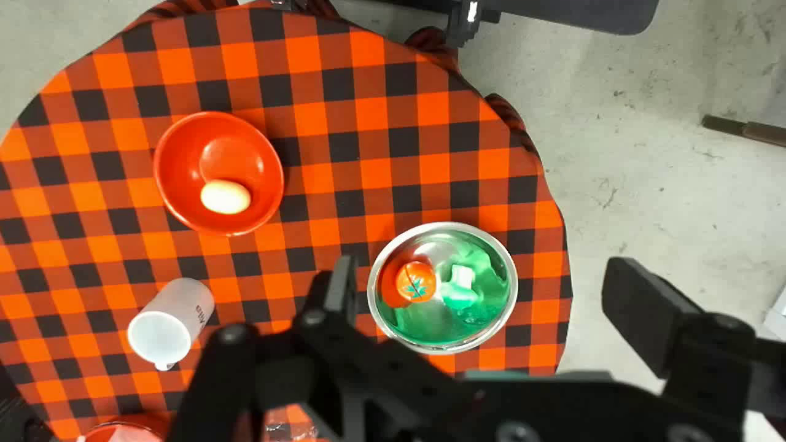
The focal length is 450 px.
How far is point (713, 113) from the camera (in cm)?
125.6
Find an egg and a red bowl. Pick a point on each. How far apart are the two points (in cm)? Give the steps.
Egg: pixel (226, 197), depth ≈ 58.6 cm
Red bowl: pixel (230, 153), depth ≈ 61.3 cm
Offset across the image ≈ 6.2 cm
Depth offset = 61.3 − 58.6 = 2.7 cm
Distance = √(offset across the image² + depth offset²) = √(6.2² + 2.7²) = 6.8 cm
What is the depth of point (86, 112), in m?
0.595
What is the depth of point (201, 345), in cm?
72.1
